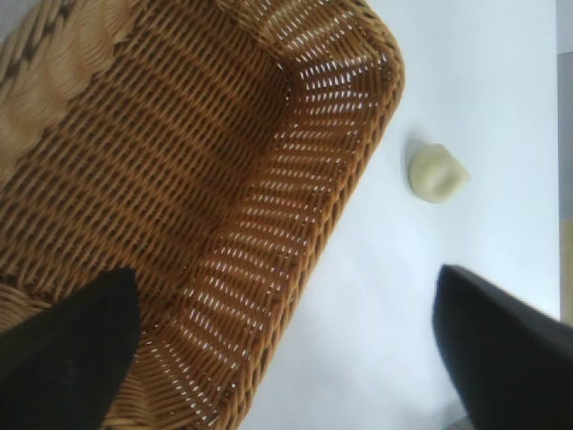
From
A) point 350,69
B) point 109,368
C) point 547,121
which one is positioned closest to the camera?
point 109,368

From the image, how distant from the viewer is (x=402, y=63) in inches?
12.21

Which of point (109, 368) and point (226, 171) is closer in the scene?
point (109, 368)

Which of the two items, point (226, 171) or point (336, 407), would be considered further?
point (336, 407)

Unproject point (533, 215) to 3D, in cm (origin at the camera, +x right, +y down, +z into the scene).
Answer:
(32.1, 1.7, 62.0)

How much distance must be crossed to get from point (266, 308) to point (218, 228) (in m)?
0.080

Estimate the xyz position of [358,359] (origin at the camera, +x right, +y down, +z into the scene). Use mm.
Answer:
(62, 146, 431)

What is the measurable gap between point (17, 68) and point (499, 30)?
1.728 ft

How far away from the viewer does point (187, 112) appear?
30.3cm

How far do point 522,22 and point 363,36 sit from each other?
387 millimetres

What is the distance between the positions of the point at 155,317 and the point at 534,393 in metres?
0.255

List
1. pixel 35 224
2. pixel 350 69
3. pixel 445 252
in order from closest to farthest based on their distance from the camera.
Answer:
pixel 35 224 < pixel 350 69 < pixel 445 252

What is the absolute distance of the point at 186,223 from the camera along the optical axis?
309 mm

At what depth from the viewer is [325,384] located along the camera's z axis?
40.7 centimetres

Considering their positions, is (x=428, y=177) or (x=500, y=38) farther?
(x=500, y=38)

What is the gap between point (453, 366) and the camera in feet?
0.374

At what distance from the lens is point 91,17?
21.9cm

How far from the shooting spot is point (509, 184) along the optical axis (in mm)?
580

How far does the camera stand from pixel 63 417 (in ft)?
0.280

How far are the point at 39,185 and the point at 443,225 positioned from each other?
392mm

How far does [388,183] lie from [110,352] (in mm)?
369

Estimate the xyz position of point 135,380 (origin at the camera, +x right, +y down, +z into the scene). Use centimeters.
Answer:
(-8.6, 9.8, 25.6)

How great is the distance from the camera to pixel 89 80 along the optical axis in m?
0.265
